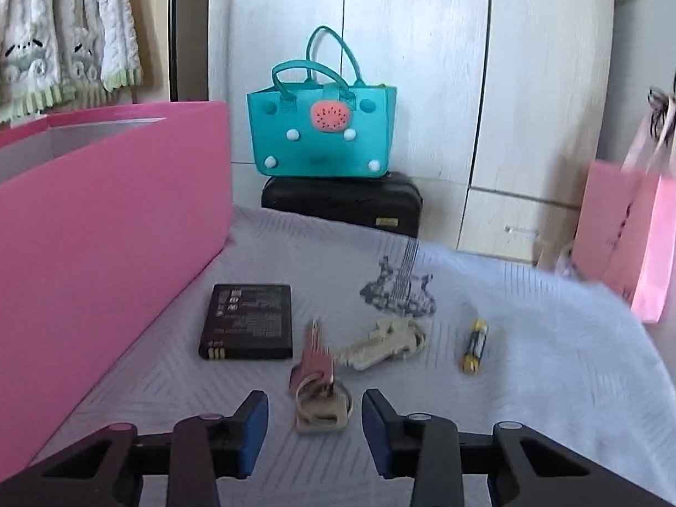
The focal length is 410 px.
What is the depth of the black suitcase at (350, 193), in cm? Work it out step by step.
Physical size ~ 34.2 cm
Endpoints: (270, 178), (422, 208)
Size in pixels = sqrt((422 - 270)**2 + (208 - 178)**2) = 155 px
Depth = focal length * physical size / size in pixels = 410 * 34.2 / 155 = 90.5 cm
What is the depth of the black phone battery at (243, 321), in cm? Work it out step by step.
Physical size ~ 4.9 cm
Endpoints: (204, 321), (291, 321)
Size in pixels = 291 - 204 = 87 px
Depth = focal length * physical size / size in pixels = 410 * 4.9 / 87 = 23.1 cm
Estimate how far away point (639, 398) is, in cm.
18.5
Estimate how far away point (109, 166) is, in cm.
15.5
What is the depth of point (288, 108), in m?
0.78
